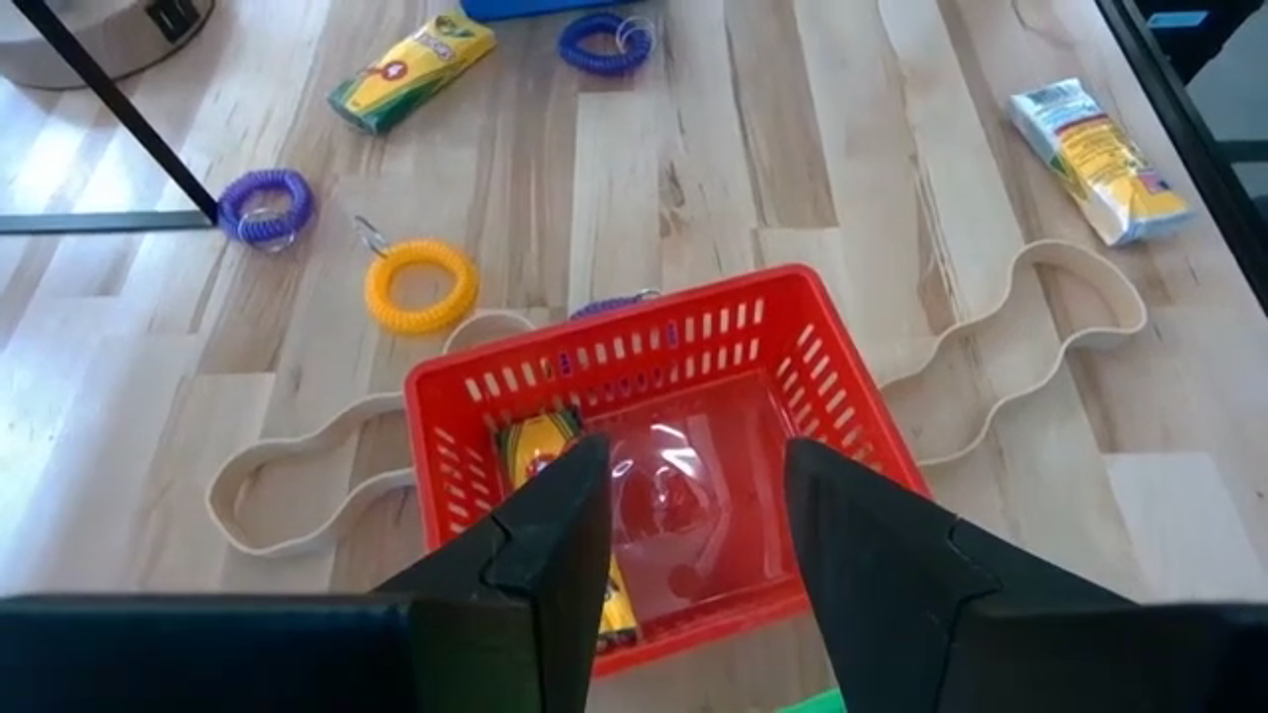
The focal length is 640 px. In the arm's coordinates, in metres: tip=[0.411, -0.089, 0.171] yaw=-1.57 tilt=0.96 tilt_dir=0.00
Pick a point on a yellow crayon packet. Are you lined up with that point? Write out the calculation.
Yellow crayon packet: at (535, 438)
Going straight down, the gripper lands at: (672, 625)
Gap right in the image ~ -0.050 m
Gap up in the image ~ 0.069 m
Image right, in the arm's axes = (cos(yaw), sin(yaw)) = (cos(-1.57), sin(-1.57)) = (0.001, -1.000)
Image up, in the arm's axes = (-sin(yaw), cos(yaw)) = (1.000, 0.001)
Move = gap right * image right + gap up * image up = -0.050 * (0.001, -1.000) + 0.069 * (1.000, 0.001) = (0.069, 0.050) m
New position = tip + move = (0.411, -0.089) + (0.069, 0.050) = (0.480, -0.039) m
Distance to move = sqrt(0.069**2 + 0.050**2) = 0.085 m
Lined up (within 0.02 m)? 0.085 >= 0.02, so no
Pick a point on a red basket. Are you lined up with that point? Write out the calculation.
Red basket: at (745, 333)
Going straight down, the gripper lands at: (672, 625)
Gap right in the image ~ 0.032 m
Gap up in the image ~ 0.110 m
Image right, in the arm's axes = (cos(yaw), sin(yaw)) = (cos(-1.57), sin(-1.57)) = (0.001, -1.000)
Image up, in the arm's axes = (-sin(yaw), cos(yaw)) = (1.000, 0.001)
Move = gap right * image right + gap up * image up = 0.032 * (0.001, -1.000) + 0.110 * (1.000, 0.001) = (0.110, -0.032) m
New position = tip + move = (0.411, -0.089) + (0.110, -0.032) = (0.521, -0.121) m
Distance to move = sqrt(0.110**2 + (-0.032)**2) = 0.115 m
Lined up (within 0.02 m)? 0.115 >= 0.02, so no
